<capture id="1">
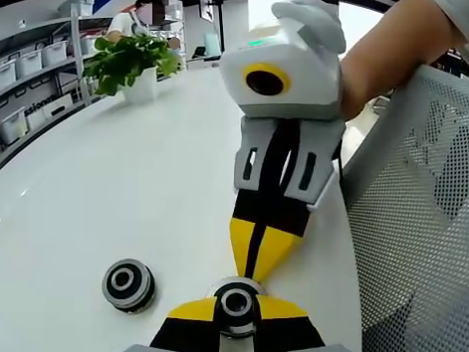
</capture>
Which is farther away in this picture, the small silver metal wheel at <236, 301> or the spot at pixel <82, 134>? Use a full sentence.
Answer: Between the small silver metal wheel at <236, 301> and the spot at pixel <82, 134>, the object deeper in the scene is the spot at pixel <82, 134>.
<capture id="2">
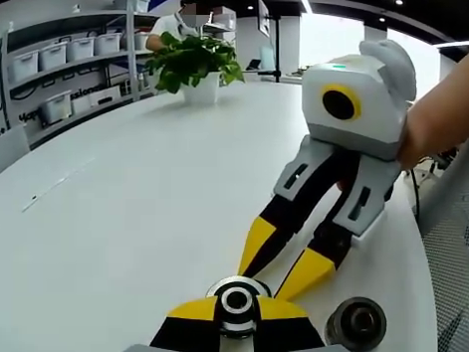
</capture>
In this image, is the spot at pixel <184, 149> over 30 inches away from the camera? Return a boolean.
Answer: False
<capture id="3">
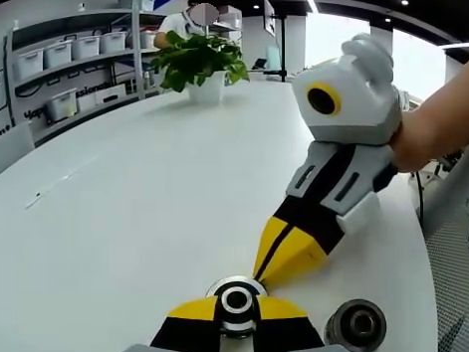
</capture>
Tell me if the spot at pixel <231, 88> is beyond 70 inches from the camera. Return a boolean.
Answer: False
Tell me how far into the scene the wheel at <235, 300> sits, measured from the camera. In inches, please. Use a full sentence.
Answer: The wheel at <235, 300> lies at roughly 4.6 inches from the camera.
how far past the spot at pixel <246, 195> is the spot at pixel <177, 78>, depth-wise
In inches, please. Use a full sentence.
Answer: Relative to the camera, the spot at pixel <177, 78> is deeper than the spot at pixel <246, 195> by 17.2 inches.
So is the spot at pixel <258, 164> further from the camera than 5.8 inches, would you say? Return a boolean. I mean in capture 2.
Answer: True
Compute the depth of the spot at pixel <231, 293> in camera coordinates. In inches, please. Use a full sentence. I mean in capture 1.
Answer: The estimated depth of the spot at pixel <231, 293> from the camera is 4.6 inches.
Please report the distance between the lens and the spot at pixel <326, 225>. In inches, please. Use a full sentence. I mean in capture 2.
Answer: The spot at pixel <326, 225> lies at roughly 5.0 inches from the camera.
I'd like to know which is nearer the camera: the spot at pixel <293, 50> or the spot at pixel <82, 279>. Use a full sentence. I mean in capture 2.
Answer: Between the spot at pixel <293, 50> and the spot at pixel <82, 279>, the one closer to the camera is the spot at pixel <82, 279>.
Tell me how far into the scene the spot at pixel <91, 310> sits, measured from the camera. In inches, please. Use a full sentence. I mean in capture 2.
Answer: The depth of the spot at pixel <91, 310> is 4.5 inches.
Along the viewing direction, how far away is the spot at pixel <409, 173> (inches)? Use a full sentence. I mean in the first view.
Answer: The depth at the spot at pixel <409, 173> is 6.3 inches.
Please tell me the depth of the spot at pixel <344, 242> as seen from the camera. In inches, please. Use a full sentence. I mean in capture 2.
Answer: The spot at pixel <344, 242> lies at roughly 4.6 inches from the camera.
